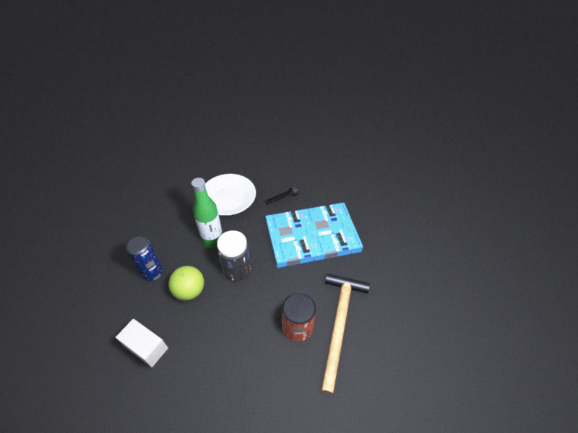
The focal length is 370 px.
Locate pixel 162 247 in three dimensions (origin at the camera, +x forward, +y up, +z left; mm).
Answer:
(1017, -85, 352)

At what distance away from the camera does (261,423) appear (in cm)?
74.8

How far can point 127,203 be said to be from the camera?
3.655 feet

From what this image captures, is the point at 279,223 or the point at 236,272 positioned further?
the point at 279,223

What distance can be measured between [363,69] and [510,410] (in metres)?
1.364

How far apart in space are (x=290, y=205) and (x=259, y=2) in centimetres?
150.8

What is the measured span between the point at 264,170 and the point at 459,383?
0.803 metres

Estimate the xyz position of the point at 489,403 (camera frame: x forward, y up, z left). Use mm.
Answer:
(778, -397, -426)

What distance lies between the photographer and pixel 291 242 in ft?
3.293

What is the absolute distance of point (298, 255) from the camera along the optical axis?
3.203 ft

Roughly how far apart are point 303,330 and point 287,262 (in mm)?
214

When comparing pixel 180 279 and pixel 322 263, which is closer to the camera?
pixel 180 279

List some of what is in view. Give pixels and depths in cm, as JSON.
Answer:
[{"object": "plate", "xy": [230, 193], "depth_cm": 114.2}, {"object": "bolt", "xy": [283, 195], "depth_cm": 111.6}, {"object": "bottle", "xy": [206, 214], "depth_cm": 90.7}, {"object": "jar", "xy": [234, 255], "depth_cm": 85.6}]

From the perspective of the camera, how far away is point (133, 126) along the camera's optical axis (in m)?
1.348

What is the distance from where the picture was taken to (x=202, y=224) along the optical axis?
0.931 meters

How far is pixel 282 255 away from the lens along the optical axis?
97.7 centimetres

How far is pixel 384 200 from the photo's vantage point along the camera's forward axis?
113.6cm

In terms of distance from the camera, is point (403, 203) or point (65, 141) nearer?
point (403, 203)
